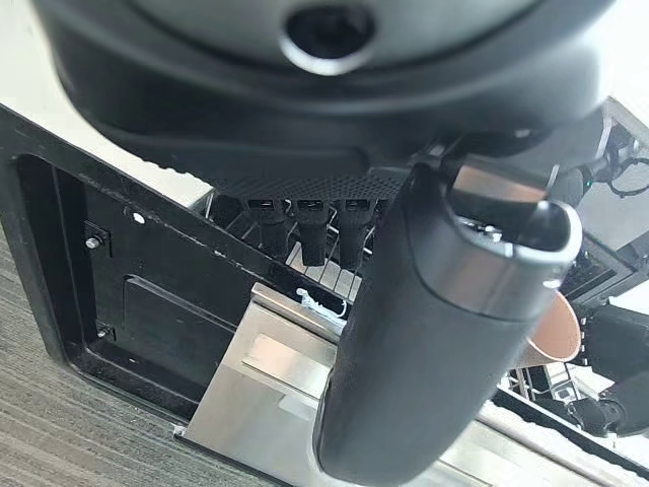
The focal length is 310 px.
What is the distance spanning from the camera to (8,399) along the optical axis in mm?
445

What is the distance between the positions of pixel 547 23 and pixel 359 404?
77mm

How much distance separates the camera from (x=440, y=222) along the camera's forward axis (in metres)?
0.052

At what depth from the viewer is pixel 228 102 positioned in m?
0.047

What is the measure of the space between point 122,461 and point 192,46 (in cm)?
62.8

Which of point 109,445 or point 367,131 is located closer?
point 367,131

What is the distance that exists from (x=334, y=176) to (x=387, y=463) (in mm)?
75

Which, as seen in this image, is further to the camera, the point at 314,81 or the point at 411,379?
the point at 411,379

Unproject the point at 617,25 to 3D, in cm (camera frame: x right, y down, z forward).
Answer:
(3.5, -2.9, 3.8)

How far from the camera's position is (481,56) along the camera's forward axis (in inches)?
1.55

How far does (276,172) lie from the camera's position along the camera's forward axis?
67 mm

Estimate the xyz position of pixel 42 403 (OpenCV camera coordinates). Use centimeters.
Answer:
(-45.5, 22.5, 46.2)

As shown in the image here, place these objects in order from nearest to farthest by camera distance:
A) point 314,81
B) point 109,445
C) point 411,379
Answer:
point 314,81
point 411,379
point 109,445

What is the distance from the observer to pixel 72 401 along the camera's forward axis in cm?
47.9

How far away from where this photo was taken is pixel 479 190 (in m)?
0.051

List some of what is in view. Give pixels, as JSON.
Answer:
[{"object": "brushed-steel panel", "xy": [275, 387]}]

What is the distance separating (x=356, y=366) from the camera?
7.3 cm
